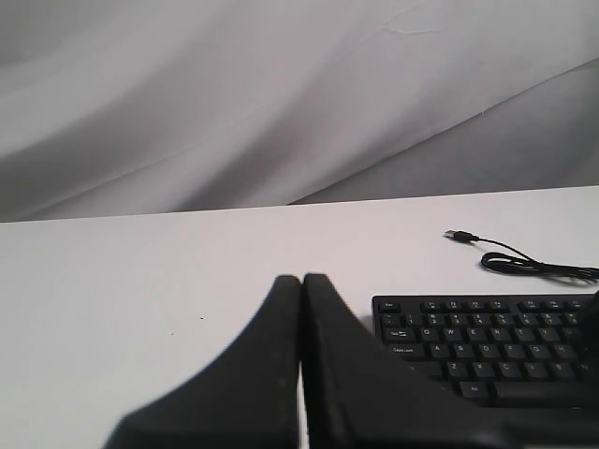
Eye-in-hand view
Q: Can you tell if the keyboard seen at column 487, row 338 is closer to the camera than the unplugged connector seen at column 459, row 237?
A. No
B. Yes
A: B
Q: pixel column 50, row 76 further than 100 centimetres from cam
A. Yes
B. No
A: B
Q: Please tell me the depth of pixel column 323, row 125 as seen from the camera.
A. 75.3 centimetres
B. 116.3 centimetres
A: A
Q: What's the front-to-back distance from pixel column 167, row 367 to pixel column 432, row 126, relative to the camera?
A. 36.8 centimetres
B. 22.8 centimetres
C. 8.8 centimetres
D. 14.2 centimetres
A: A
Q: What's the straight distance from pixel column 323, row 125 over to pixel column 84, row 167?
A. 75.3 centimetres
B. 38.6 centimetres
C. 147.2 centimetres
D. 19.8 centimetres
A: B
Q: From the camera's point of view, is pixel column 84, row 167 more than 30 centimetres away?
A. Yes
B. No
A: A
